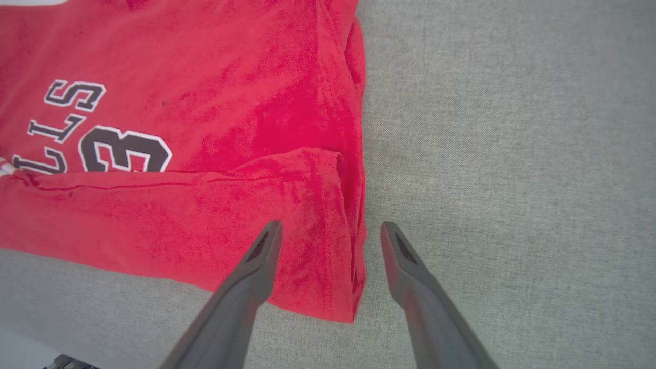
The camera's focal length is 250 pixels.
### At what distance from the camera does pixel (503, 202) appear? No need to be exact.
0.15 m

### In this image, which is closer: pixel (413, 111) or pixel (124, 326)?
pixel (413, 111)

### What is the distance between the camera and pixel (115, 322)? No need to be exact.
0.19 m

### Where along the depth axis is pixel (166, 41), counting from the camera? No need to be exact.
0.19 m

### What's the distance from my viewpoint to pixel (422, 85)? No need to be exact.
0.16 m

